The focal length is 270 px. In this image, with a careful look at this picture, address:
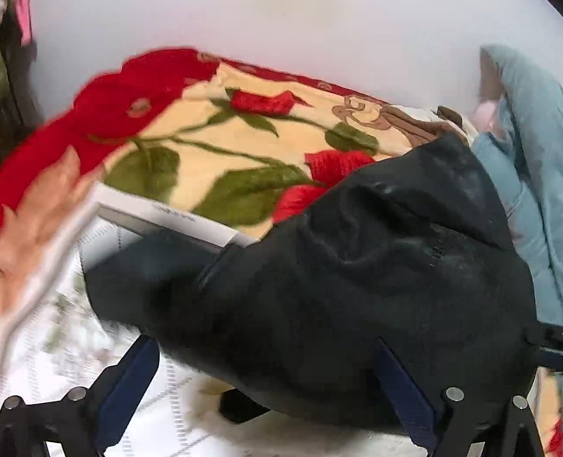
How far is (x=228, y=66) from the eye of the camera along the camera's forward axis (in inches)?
28.45

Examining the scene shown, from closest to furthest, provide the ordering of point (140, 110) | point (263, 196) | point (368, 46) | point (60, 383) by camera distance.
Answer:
point (60, 383)
point (263, 196)
point (140, 110)
point (368, 46)

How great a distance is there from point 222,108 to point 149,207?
0.336 metres

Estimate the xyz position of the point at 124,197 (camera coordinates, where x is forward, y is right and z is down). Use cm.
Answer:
(35.9, -23.9, -5.4)

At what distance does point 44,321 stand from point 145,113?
1.573 ft

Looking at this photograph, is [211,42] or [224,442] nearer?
[224,442]

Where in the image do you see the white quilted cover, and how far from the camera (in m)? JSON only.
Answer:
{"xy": [183, 434], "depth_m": 0.189}

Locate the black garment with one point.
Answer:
(349, 278)

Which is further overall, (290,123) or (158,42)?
(158,42)

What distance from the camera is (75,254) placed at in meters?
0.282

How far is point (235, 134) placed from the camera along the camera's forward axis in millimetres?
510

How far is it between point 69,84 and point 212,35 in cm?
80.5

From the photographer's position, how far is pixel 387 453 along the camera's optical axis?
0.205 metres

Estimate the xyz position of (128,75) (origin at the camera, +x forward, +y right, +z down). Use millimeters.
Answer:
(608, -440, -478)

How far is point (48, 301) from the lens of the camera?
23.1 centimetres

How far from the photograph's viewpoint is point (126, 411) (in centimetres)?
6.7

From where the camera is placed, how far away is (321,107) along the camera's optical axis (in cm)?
66.9

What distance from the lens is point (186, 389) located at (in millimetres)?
220

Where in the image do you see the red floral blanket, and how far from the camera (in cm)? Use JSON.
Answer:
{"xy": [227, 148], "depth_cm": 47.6}

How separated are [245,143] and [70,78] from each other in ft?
3.731
